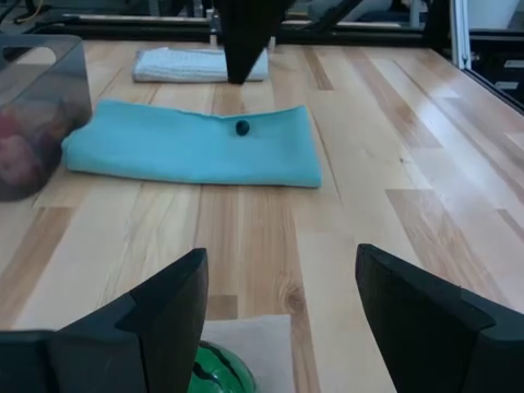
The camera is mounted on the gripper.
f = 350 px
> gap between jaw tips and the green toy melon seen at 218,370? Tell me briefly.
The green toy melon seen at 218,370 is located 47mm from the end effector's fingertips.
